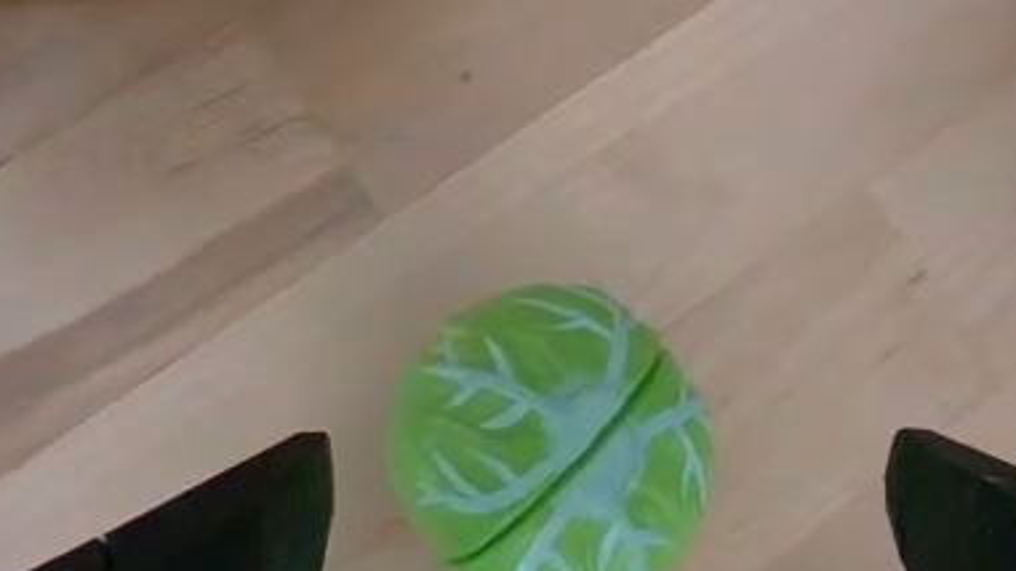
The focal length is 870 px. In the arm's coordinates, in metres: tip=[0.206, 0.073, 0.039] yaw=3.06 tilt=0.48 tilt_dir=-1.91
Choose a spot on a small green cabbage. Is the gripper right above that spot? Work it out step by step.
Small green cabbage: pixel (550, 454)
Where the gripper would land: (576, 466)
Offset right in the image ≈ -0.004 m
Offset up in the image ≈ 0.002 m
Image right, in the arm's axes = (cos(yaw), sin(yaw)) = (cos(3.06), sin(3.06)) = (-0.997, 0.082)
Image up, in the arm's axes = (-sin(yaw), cos(yaw)) = (-0.082, -0.997)
Move = offset right × image right + offset up × image up = -0.004 × (-0.997, 0.082) + 0.002 × (-0.082, -0.997) = (0.004, -0.002) m
Goal = tip + move = (0.206, 0.073) + (0.004, -0.002) = (0.210, 0.071) m
Length of the move = √(0.004² + (-0.002)²) = 0.004 m
Lined up (within 0.02 m)? 0.004 < 0.02, so yes
